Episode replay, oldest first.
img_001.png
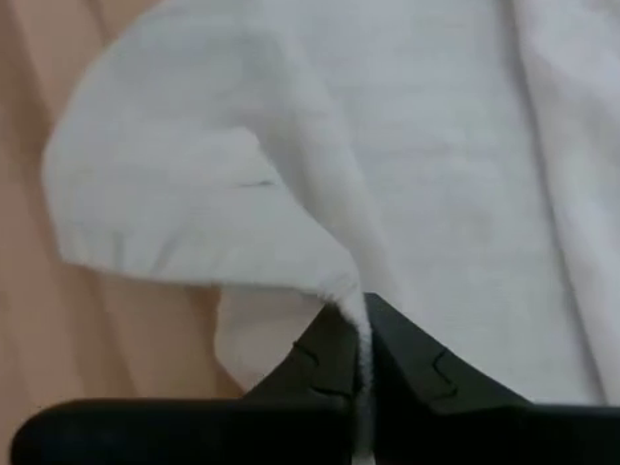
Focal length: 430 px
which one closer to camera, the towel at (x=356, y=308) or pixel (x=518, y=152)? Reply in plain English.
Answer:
Of the towel at (x=356, y=308) and pixel (x=518, y=152), the lower depth value goes to the towel at (x=356, y=308).
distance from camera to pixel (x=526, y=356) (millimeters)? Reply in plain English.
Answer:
Relative to the camera, pixel (x=526, y=356) sits at a depth of 227 mm.
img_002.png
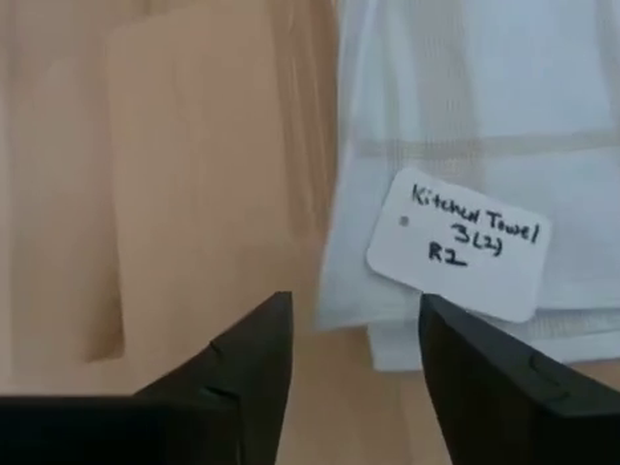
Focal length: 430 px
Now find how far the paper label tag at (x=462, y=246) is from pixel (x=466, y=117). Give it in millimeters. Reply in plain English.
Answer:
The paper label tag at (x=462, y=246) lies at a distance from pixel (x=466, y=117) of about 42 mm.
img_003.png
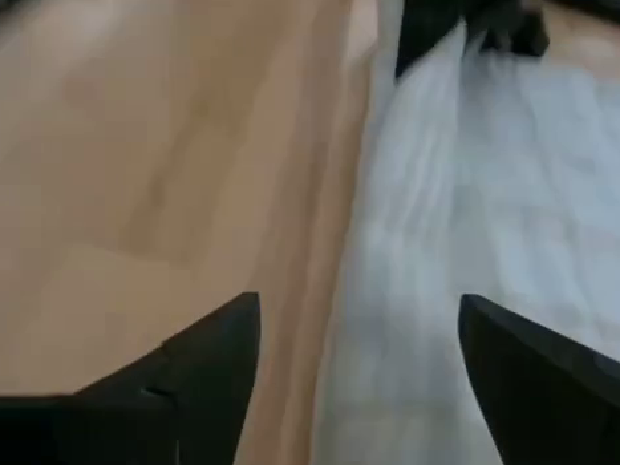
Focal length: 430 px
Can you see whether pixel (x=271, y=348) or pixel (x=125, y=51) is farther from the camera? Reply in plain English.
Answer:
In this photo, of pixel (x=271, y=348) and pixel (x=125, y=51), the more distant one is pixel (x=125, y=51).
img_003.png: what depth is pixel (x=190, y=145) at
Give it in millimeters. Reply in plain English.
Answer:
The photo places pixel (x=190, y=145) at a depth of 221 mm.
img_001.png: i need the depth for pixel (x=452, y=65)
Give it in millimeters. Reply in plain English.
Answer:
Pixel (x=452, y=65) lies at roughly 268 mm from the camera.
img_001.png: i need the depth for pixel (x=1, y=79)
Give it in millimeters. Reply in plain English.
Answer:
The scene depth at pixel (x=1, y=79) is 255 mm.
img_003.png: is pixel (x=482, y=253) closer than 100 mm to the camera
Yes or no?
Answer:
no
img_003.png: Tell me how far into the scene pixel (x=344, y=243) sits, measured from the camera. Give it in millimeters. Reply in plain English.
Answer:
As far as I can tell, pixel (x=344, y=243) is 206 mm from the camera.
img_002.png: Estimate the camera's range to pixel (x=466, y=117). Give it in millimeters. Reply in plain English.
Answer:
Pixel (x=466, y=117) sits 137 mm from the camera.
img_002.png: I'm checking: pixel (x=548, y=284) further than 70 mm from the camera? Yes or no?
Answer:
yes
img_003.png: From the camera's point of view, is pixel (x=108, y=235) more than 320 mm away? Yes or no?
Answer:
no
